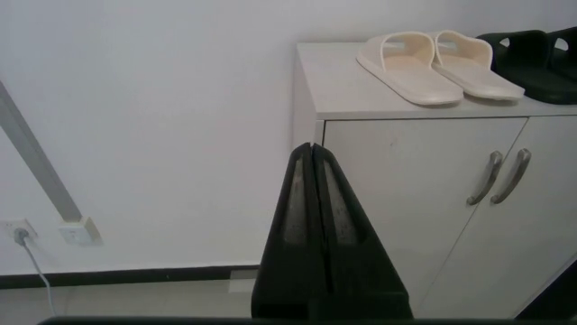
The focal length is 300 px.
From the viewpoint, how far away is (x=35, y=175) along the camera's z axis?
580 mm

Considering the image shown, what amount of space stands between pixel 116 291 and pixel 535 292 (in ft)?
3.267

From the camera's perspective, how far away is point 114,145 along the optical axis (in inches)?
22.54

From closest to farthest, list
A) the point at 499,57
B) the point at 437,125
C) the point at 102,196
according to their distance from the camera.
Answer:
the point at 437,125 < the point at 499,57 < the point at 102,196

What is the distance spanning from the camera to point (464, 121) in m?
0.307

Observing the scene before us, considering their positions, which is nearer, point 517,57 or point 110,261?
point 517,57

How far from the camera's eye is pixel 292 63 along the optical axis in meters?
0.505

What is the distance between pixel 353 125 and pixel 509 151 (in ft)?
0.664

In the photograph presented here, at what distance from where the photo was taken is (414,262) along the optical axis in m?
0.469

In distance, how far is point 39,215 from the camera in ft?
2.170

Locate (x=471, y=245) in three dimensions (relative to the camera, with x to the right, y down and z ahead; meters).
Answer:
(0.289, 0.124, 0.449)

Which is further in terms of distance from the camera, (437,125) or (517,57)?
(517,57)

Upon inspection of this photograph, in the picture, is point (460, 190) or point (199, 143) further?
point (199, 143)

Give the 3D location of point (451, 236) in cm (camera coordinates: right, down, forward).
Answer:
(24.5, 10.5, 43.0)

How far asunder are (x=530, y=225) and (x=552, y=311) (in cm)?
26.6

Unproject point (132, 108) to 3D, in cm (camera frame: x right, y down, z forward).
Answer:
(-27.7, -10.2, 53.1)

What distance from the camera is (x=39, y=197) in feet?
2.069

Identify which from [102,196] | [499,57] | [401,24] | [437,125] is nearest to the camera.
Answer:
[437,125]

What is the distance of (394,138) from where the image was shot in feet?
1.015

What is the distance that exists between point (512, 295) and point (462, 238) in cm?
27.5

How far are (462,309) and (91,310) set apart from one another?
0.896 meters

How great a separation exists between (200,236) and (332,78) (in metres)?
0.558

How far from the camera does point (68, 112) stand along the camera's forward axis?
525mm
